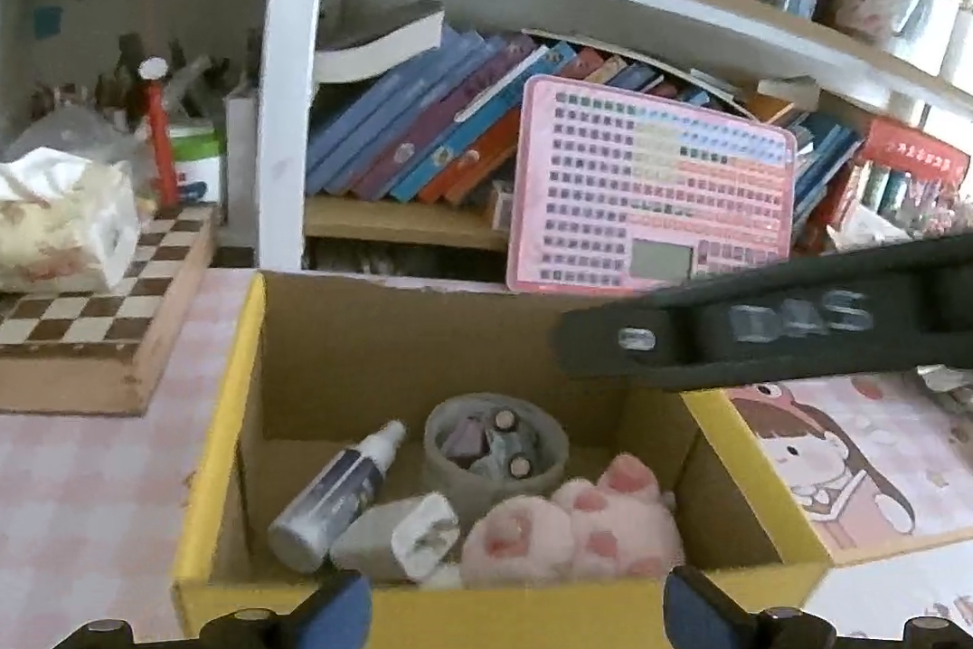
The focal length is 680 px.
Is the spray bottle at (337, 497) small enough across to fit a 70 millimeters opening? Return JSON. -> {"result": true}
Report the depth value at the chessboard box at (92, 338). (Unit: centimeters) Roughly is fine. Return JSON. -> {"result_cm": 38}
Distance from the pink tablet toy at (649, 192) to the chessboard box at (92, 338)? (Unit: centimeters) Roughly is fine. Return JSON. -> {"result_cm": 52}
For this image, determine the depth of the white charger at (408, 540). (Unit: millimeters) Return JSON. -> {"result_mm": 307}
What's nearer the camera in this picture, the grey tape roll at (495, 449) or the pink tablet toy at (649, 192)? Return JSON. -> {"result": "grey tape roll"}
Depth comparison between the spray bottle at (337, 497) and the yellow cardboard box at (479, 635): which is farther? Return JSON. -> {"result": "spray bottle"}
